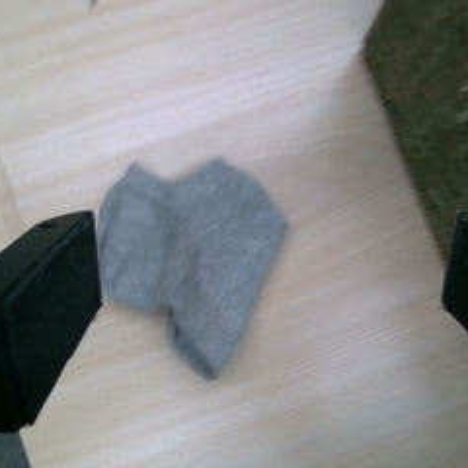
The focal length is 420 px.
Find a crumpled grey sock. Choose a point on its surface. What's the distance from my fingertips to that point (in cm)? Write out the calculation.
Where the fingertips would meet: pixel (283, 241), depth ≈ 11.2 cm
Crumpled grey sock: pixel (192, 256), depth ≈ 21.1 cm
Ahead = object depth - fingertip depth = 21.1 - 11.2 = 9.9 cm
Right of the fingertips ≈ -3.7 cm
Down from the fingertips ≈ 0.9 cm
Total distance = √(ahead² + right² + down²) = √(9.9² + (-3.7)² + 0.9²) = 10.6 cm
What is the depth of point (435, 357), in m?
0.219
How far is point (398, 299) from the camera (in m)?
0.221
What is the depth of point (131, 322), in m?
0.219
